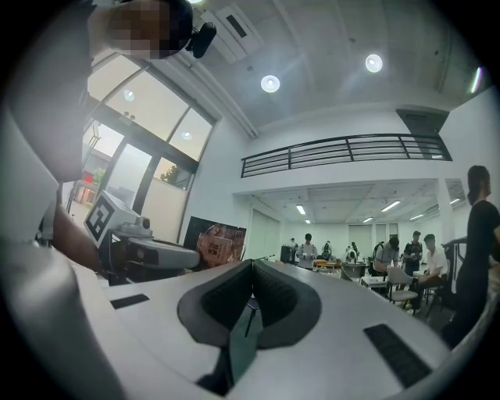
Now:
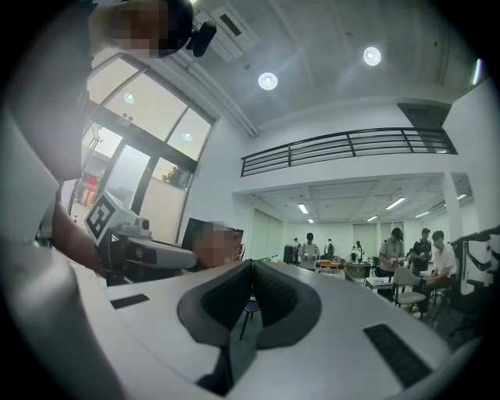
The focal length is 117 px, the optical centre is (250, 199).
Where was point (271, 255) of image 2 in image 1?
[268, 255]
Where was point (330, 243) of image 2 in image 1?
[326, 244]
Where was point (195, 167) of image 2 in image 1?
[196, 167]
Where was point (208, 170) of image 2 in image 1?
[210, 171]
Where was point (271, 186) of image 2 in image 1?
[271, 188]
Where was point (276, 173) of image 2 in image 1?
[276, 175]
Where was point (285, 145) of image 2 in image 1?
[285, 148]
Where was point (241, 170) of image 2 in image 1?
[241, 171]
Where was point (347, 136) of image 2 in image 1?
[346, 141]
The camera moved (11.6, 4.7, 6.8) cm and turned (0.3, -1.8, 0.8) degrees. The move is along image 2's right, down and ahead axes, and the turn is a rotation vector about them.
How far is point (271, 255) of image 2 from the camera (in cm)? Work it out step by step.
Match in image 1: (268, 255)
Lens distortion: small
Corrected for the turn = (268, 255) rotated by (-0.3, 1.8, -0.8) degrees = (273, 256)
Shift in x = 273 - 271 = 2 px, too small to triangulate
Estimated depth ≈ 682.0 cm
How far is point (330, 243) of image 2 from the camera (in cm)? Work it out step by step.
Match in image 1: (326, 244)
Lens distortion: too large to triangulate
Estimated depth ≈ 660.5 cm
